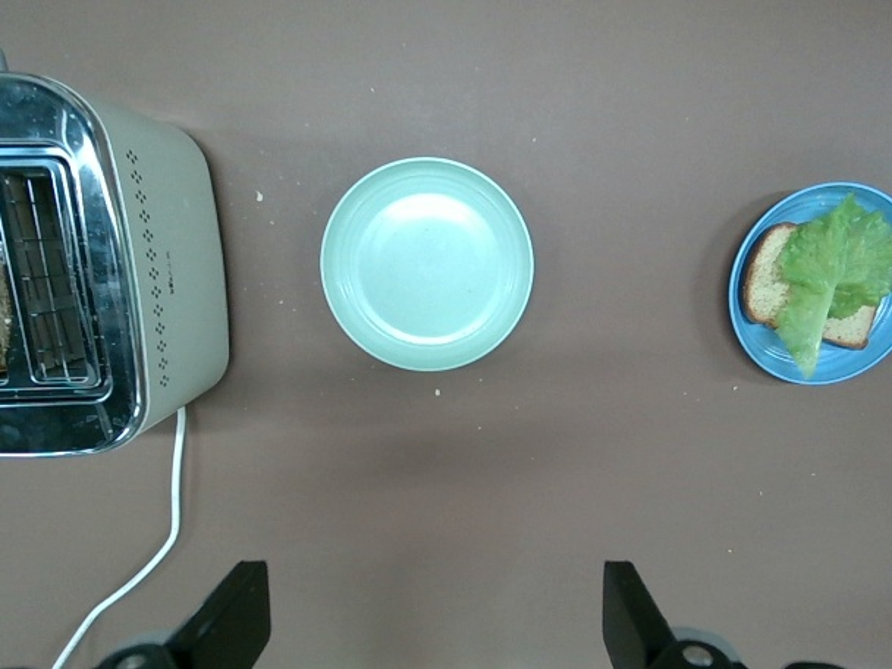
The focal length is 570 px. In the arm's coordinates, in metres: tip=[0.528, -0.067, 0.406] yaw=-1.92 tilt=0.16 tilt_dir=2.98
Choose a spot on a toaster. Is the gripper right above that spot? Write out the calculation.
Toaster: at (115, 311)
Going straight down, the gripper lands at: (450, 321)
Offset right in the picture ≈ -0.219 m
Offset up in the picture ≈ 0.045 m
Picture right, in the arm's axes = (cos(yaw), sin(yaw)) = (cos(-1.92), sin(-1.92)) = (-0.342, -0.940)
Picture up, in the arm's axes = (-sin(yaw), cos(yaw)) = (0.940, -0.342)
Move = offset right · picture right + offset up · picture up = -0.219 · (-0.342, -0.940) + 0.045 · (0.940, -0.342) = (0.117, 0.190) m
Target = tip + move = (0.528, -0.067) + (0.117, 0.190) = (0.645, 0.123) m
Distance to move = √(0.117² + 0.190²) = 0.223 m
Lined up (within 0.02 m)? 0.223 ≥ 0.02, so no
